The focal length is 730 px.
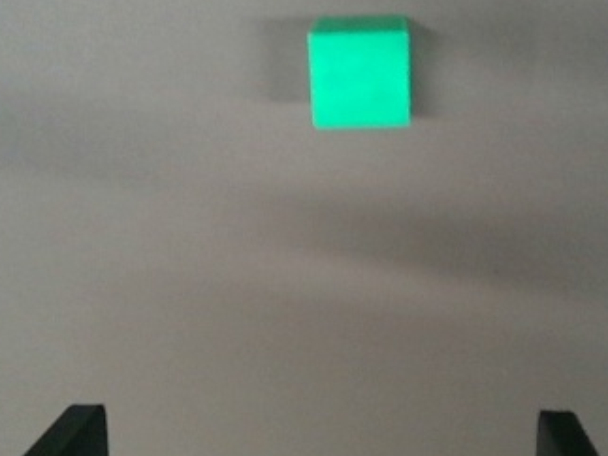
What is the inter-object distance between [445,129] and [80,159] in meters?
0.155

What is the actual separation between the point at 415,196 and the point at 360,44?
0.086 metres

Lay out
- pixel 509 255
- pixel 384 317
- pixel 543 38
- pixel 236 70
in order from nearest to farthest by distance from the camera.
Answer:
pixel 543 38
pixel 236 70
pixel 509 255
pixel 384 317

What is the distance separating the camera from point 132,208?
32.7 centimetres

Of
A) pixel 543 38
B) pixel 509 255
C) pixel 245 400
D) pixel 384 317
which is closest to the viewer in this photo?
pixel 543 38

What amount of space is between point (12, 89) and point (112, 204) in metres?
0.062

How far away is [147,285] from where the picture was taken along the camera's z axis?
343 mm

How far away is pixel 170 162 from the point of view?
315 mm

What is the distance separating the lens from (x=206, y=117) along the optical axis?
0.304 meters

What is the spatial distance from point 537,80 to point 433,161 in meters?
0.053

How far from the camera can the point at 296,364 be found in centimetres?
35.3

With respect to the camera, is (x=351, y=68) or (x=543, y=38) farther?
(x=543, y=38)

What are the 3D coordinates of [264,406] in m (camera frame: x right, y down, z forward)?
(-0.019, 0.086, 0.366)

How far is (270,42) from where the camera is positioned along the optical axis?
0.287m

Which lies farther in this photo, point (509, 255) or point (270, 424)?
point (270, 424)

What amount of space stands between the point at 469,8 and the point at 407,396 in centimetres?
18.5

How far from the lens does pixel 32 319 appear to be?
359 mm

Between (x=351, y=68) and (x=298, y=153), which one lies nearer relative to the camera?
(x=351, y=68)

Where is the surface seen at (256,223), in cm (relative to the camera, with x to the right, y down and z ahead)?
(-2.0, -0.2, 32.3)

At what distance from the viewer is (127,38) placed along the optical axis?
0.294m

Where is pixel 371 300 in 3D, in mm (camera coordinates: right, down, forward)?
(31, 33, 333)

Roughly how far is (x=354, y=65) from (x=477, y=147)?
0.249 feet

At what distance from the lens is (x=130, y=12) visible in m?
0.289
